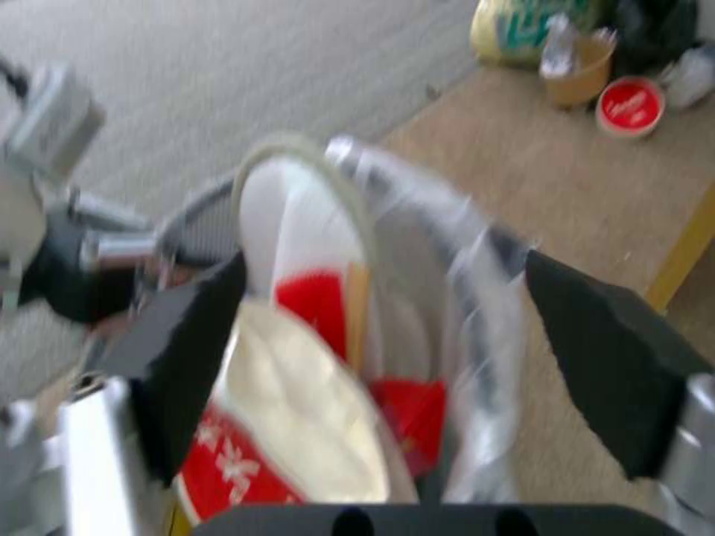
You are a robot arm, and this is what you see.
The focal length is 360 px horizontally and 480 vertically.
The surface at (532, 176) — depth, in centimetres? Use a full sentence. The estimated depth of the surface at (532, 176) from the camera is 73.0 centimetres.
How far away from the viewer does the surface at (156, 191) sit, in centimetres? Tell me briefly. The surface at (156, 191) sits 87.3 centimetres from the camera.
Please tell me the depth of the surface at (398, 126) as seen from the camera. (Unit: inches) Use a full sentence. The distance between the lens and the surface at (398, 126) is 35.2 inches.
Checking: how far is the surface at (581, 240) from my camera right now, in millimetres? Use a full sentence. The camera sees the surface at (581, 240) at a depth of 629 millimetres.
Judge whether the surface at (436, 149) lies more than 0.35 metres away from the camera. Yes.
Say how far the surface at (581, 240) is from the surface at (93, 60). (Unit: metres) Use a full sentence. distance from the surface at (581, 240) to the surface at (93, 60) is roughly 1.680 metres
